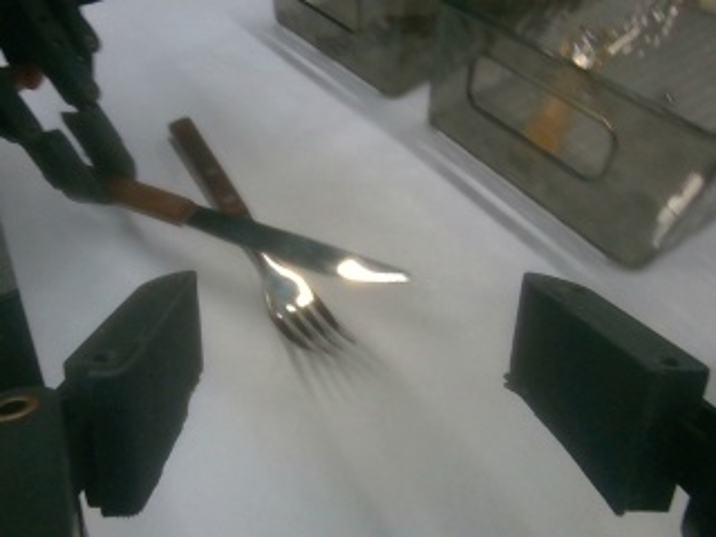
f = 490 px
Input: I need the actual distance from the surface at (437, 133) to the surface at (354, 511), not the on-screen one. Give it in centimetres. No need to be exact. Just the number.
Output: 22
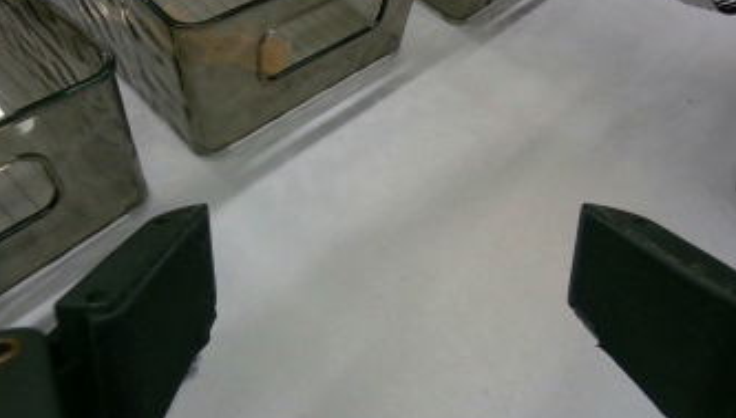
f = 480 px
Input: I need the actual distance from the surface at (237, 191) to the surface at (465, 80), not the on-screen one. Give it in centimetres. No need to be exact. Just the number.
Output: 16
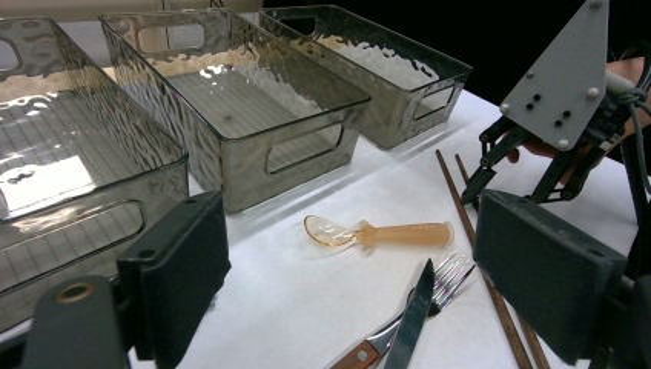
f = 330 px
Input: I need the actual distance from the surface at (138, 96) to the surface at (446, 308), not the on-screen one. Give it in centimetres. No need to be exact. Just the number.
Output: 34
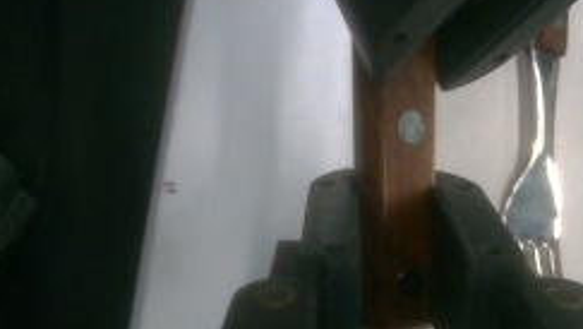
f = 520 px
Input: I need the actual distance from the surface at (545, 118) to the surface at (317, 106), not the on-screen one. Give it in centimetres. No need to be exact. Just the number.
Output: 9
